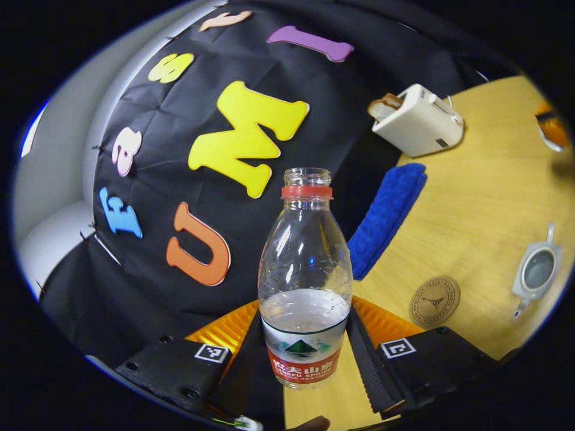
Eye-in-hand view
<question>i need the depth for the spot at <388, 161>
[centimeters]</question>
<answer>49.1 cm.</answer>
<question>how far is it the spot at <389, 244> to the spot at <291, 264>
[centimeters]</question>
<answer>42.1 cm.</answer>
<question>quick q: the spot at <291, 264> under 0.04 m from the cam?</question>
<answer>No.</answer>
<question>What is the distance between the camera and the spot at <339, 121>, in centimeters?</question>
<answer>45.8 cm.</answer>
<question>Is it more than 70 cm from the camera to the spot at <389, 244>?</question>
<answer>No.</answer>
